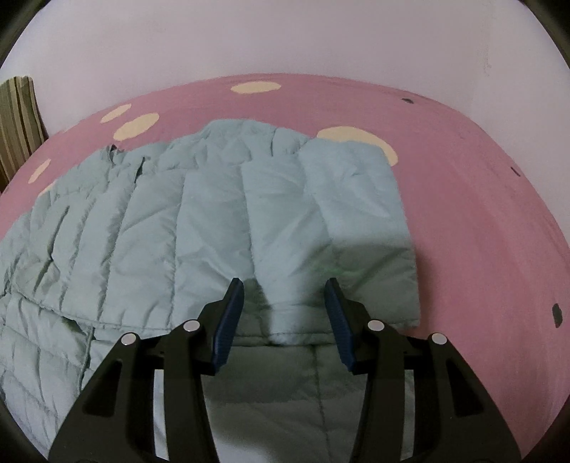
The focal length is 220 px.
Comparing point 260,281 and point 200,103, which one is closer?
point 260,281

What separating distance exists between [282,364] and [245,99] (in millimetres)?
434

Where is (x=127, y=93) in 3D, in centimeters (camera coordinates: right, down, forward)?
(-54.4, -48.3, 47.9)

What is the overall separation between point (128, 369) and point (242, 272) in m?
0.097

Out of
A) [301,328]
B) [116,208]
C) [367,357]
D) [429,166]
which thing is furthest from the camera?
[429,166]

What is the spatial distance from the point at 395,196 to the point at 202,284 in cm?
16.0

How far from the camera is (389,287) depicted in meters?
0.127

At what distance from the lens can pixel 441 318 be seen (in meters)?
0.133

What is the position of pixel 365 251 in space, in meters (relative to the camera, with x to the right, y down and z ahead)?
(0.053, 0.012, 0.138)

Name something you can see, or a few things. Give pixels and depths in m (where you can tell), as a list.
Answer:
- pale blue quilted jacket [143,232]: 0.156 m
- pink blanket [481,214]
- plain wall [285,43]

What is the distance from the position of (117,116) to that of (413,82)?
0.877 metres

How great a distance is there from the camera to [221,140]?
0.766ft

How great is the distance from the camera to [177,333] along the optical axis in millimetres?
68

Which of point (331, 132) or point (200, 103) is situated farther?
point (200, 103)

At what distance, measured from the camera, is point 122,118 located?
0.371m

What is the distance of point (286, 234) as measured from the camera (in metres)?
0.150

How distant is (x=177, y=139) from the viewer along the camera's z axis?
24.7 centimetres

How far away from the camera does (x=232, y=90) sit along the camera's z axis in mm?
411
